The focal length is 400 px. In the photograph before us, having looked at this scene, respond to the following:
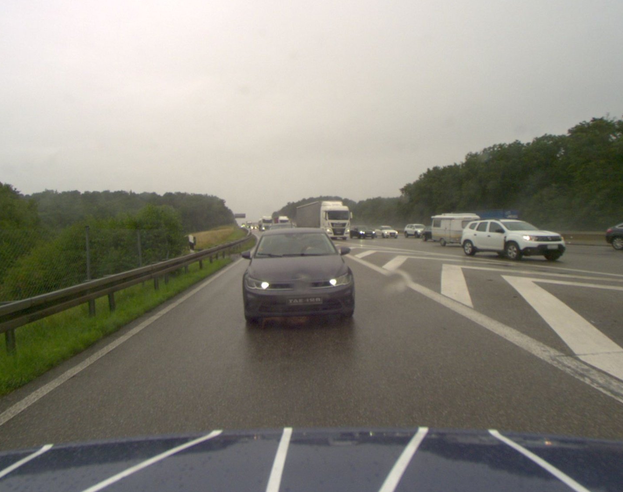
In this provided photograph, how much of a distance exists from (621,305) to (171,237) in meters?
11.5

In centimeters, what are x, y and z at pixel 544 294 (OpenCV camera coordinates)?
(468, 96, 848)

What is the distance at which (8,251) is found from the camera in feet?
127

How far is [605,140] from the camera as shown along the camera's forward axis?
79.2 meters

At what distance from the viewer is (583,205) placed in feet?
257

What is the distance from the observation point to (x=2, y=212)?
2045 inches

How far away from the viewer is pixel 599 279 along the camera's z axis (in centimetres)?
1066

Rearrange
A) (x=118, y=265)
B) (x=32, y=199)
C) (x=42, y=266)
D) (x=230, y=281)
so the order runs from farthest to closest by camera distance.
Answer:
(x=32, y=199) → (x=42, y=266) → (x=118, y=265) → (x=230, y=281)

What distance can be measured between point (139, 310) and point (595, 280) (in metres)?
11.0

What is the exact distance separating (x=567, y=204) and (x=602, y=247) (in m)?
65.9

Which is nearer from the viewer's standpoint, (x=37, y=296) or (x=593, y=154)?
(x=37, y=296)

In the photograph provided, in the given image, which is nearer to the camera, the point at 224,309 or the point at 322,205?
the point at 224,309

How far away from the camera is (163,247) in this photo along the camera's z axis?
13.0 meters

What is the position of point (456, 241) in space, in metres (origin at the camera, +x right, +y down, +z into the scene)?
(6.42, -0.22, 18.45)

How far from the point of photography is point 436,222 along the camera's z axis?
27746mm

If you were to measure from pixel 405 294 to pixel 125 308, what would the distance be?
5.92 metres

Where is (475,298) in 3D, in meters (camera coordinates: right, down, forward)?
(3.21, 1.02, 8.25)

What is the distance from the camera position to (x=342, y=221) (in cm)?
4143

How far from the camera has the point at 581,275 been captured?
11574 mm

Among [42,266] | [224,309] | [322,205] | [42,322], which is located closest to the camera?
[42,322]

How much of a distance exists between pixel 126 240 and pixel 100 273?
1405 millimetres

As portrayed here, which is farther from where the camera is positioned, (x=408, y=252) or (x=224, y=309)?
(x=408, y=252)

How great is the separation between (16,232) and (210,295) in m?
42.6
